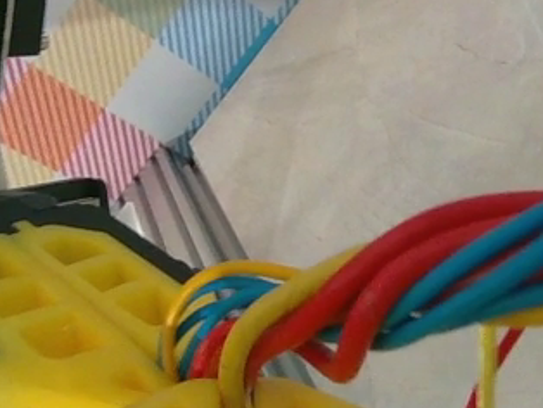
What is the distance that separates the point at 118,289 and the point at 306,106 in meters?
0.45

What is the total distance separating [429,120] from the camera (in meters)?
0.44

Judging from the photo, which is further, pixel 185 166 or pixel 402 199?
pixel 185 166

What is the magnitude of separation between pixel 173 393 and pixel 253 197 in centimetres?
46.7

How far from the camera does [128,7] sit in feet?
2.11

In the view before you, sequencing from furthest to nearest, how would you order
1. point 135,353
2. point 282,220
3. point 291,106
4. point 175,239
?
point 175,239 → point 291,106 → point 282,220 → point 135,353

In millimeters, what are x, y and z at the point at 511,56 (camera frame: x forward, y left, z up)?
(413, -144, 90)

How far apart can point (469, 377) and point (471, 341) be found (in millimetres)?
18

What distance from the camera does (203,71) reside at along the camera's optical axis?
0.70m

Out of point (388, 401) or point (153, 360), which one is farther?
point (388, 401)

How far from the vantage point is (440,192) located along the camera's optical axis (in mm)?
407

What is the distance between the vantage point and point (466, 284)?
0.247 ft

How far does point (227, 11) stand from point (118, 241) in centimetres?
57.7

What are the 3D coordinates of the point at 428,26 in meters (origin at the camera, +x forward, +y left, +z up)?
(0.484, -0.111, 0.126)

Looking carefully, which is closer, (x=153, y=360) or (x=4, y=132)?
(x=153, y=360)

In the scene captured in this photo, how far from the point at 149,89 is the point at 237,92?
10.2 cm

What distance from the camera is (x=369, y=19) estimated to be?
0.54 meters

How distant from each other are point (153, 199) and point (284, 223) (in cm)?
21.9

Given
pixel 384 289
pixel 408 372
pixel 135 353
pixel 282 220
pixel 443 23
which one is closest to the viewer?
pixel 384 289

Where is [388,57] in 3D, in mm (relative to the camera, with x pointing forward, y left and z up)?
(501, -86, 108)

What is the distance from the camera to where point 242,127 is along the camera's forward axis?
61.6 centimetres

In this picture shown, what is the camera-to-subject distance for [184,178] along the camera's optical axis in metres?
0.66

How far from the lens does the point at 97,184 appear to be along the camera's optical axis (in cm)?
18.5
